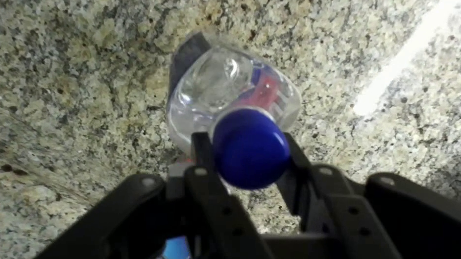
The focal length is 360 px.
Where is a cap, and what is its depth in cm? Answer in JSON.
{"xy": [250, 145], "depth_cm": 14.4}
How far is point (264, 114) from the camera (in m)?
0.154
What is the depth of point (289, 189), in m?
0.147
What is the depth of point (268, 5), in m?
0.357
